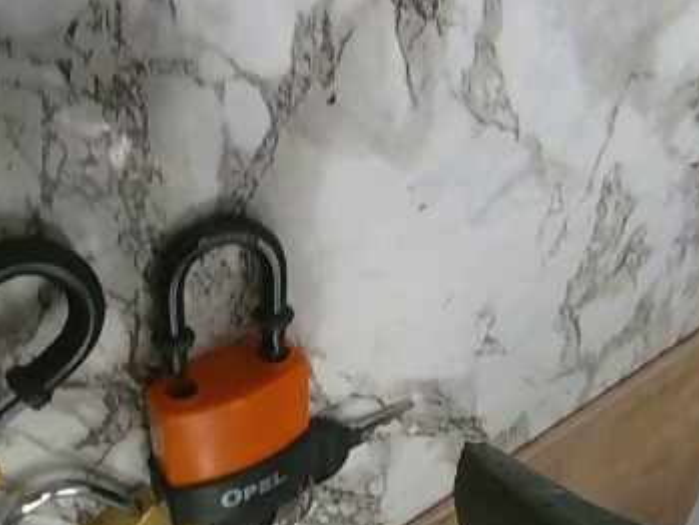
<question>Estimate the camera's range to the spot at x=335, y=441.</question>
<answer>0.247 m.</answer>
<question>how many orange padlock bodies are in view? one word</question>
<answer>One</answer>
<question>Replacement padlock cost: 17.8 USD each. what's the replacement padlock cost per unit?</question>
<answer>17.8 USD</answer>
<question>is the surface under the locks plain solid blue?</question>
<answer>No, it's marbled white and grey</answer>
<question>What's the distance from my viewpoint to point x=555, y=237?</question>
<answer>The depth is 0.264 m.</answer>
<question>So which is further, the spot at x=79, y=291 or point x=265, y=319?</question>
<answer>Point x=265, y=319, I'd say.</answer>
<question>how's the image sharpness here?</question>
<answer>The image is a bit soft and low-res.</answer>
